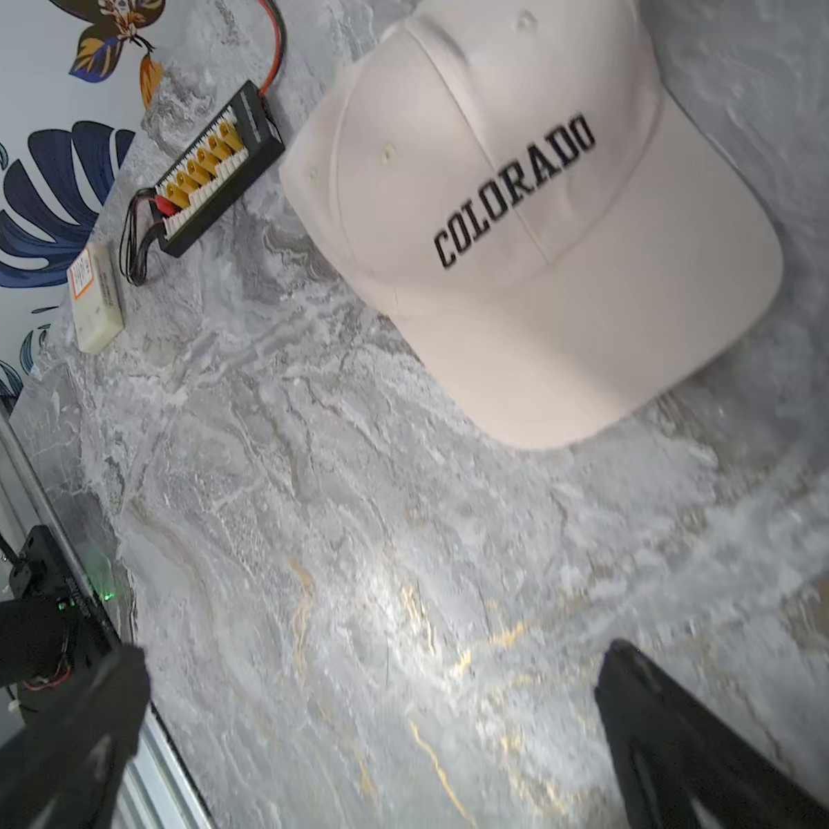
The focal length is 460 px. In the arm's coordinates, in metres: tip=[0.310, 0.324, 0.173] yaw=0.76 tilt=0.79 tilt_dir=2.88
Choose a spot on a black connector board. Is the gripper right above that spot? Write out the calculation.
Black connector board: pixel (234, 148)
Going straight down, the gripper lands at: (528, 571)
Error right in the image ≈ -0.211 m
Error up in the image ≈ 0.289 m
Image right, in the arm's axes = (cos(yaw), sin(yaw)) = (cos(0.76), sin(0.76)) = (0.725, 0.689)
Image up, in the arm's axes = (-sin(yaw), cos(yaw)) = (-0.689, 0.725)
Move = error right * image right + error up * image up = -0.211 * (0.725, 0.689) + 0.289 * (-0.689, 0.725) = (-0.352, 0.064) m
New position = tip + move = (0.310, 0.324) + (-0.352, 0.064) = (-0.042, 0.388) m
Length of the move = sqrt((-0.352)^2 + 0.064^2) = 0.358 m
Lined up (within 0.02 m)? 0.358 >= 0.02, so no
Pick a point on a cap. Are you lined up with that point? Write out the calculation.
Cap: pixel (506, 185)
Going straight down, the gripper lands at: (528, 571)
Error right in the image ≈ 0.009 m (measured parallel to the ground, though from here the point appears left of the landing spot)
Error up in the image ≈ 0.161 m
Image right, in the arm's axes = (cos(yaw), sin(yaw)) = (cos(0.76), sin(0.76)) = (0.725, 0.689)
Image up, in the arm's axes = (-sin(yaw), cos(yaw)) = (-0.689, 0.725)
Move = error right * image right + error up * image up = 0.009 * (0.725, 0.689) + 0.161 * (-0.689, 0.725) = (-0.104, 0.123) m
New position = tip + move = (0.310, 0.324) + (-0.104, 0.123) = (0.206, 0.447) m
Length of the move = sqrt((-0.104)^2 + 0.123^2) = 0.161 m
Lined up (within 0.02 m)? 0.161 >= 0.02, so no
